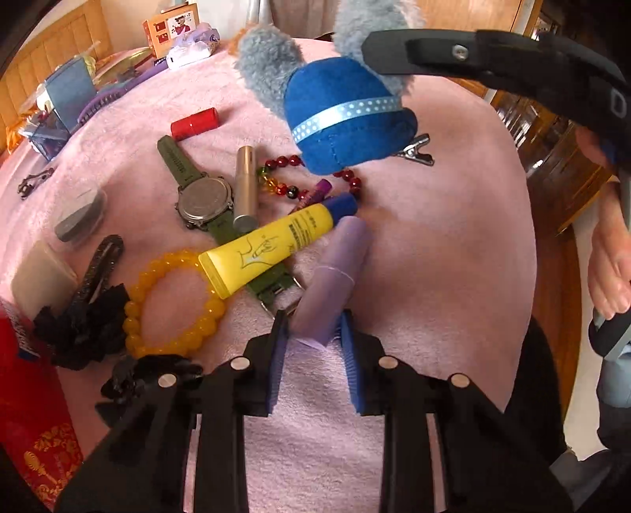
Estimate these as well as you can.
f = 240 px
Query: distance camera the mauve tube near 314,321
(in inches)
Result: I'd estimate 4.3 in.
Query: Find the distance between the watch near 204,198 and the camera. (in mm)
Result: It's about 171 mm away.
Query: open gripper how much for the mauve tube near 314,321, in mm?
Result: Somewhere near 22 mm.
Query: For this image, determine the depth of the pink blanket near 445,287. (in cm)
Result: Somewhere near 13.6 cm.
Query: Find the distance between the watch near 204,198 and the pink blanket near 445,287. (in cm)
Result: I get 18.3 cm.
